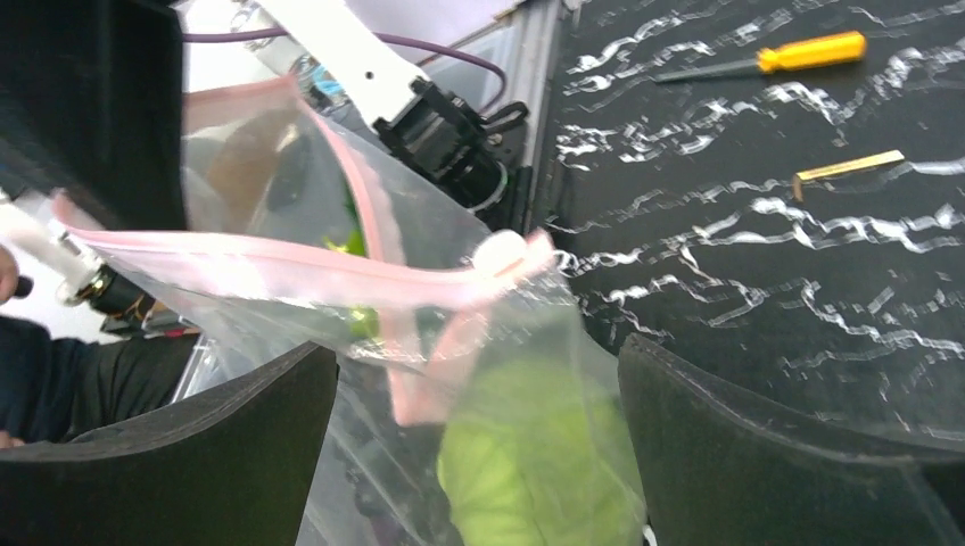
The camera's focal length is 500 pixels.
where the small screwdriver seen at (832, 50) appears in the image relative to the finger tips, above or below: above
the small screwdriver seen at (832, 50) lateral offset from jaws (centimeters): right by 26.6
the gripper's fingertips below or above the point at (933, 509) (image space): above
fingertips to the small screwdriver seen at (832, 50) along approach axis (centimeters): 27.9
